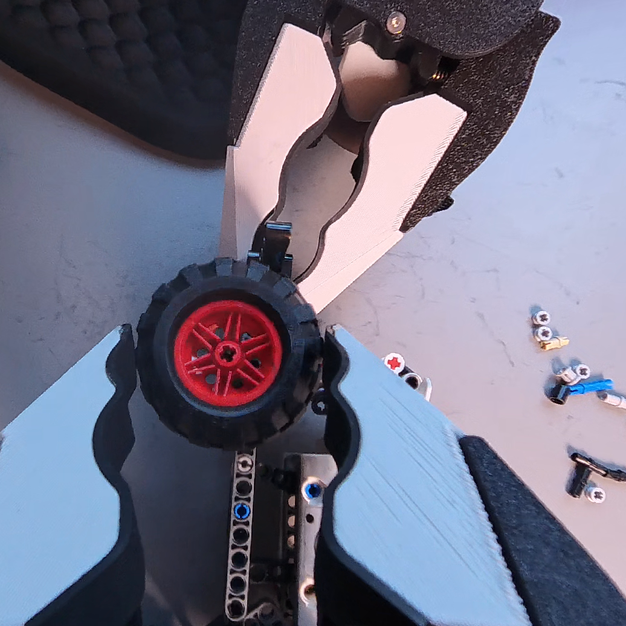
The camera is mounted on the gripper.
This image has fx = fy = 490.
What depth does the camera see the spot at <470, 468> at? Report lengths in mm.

Approximately 89 millimetres

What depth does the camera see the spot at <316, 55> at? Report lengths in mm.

Approximately 177 millimetres

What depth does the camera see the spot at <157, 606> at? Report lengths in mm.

Approximately 200 millimetres

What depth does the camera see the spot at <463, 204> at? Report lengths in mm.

Approximately 293 millimetres

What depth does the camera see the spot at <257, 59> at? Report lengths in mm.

Approximately 176 millimetres

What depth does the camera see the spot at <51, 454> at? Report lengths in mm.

Approximately 78 millimetres

